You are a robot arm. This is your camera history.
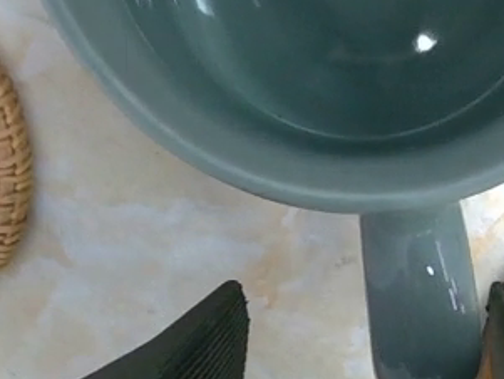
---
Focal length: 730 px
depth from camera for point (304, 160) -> 10.3 centimetres
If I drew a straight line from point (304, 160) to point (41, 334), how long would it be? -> 14.0 centimetres
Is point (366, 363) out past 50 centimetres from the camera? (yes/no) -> no
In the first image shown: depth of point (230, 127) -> 10.7 centimetres
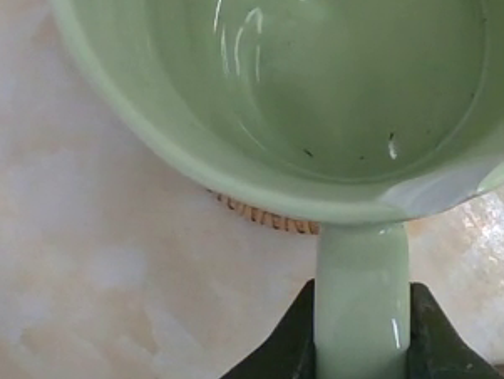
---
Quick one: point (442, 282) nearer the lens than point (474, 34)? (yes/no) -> no
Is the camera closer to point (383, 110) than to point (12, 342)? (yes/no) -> yes
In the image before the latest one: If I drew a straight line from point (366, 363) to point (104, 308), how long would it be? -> 7.6 centimetres
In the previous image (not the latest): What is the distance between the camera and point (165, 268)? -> 20.8 centimetres
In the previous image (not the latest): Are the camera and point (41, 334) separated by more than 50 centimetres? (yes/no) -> no
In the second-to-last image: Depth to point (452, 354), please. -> 11.7 centimetres
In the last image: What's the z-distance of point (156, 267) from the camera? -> 21.6 centimetres
